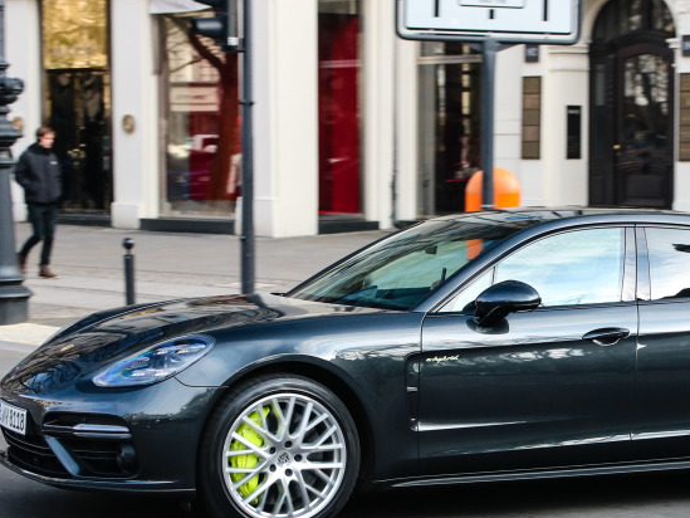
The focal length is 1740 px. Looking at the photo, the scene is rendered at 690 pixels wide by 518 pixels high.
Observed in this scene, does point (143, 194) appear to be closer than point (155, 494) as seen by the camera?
No

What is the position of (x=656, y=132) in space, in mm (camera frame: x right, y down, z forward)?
(4724, -1920, 26246)

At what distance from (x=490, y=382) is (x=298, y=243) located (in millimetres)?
19051

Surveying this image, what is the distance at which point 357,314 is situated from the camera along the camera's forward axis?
299 inches

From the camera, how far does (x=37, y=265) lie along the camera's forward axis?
77.1 feet

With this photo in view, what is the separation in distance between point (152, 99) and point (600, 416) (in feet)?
73.7

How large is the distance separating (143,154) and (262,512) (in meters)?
22.7

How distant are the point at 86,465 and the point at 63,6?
25.0 metres

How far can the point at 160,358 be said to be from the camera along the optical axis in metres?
7.19

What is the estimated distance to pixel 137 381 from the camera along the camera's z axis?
23.4 ft

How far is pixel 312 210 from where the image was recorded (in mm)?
28024

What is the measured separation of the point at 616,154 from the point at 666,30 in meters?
2.08

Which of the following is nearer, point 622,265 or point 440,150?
point 622,265

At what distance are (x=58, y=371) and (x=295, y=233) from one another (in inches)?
803

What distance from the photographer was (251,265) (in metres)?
17.9

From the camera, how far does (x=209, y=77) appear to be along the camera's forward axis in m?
28.9

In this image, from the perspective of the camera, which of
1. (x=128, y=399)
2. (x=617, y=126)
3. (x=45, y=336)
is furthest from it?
(x=617, y=126)

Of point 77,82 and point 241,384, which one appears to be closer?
point 241,384

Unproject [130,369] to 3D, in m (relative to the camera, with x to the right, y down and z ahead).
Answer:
(-0.88, 0.45, 7.17)

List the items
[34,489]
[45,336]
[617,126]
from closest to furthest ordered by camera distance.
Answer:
[34,489]
[45,336]
[617,126]

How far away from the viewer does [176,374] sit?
281 inches

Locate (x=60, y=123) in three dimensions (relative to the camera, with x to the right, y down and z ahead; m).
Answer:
(-5.06, -2.40, 31.66)

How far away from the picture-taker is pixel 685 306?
8.02 meters
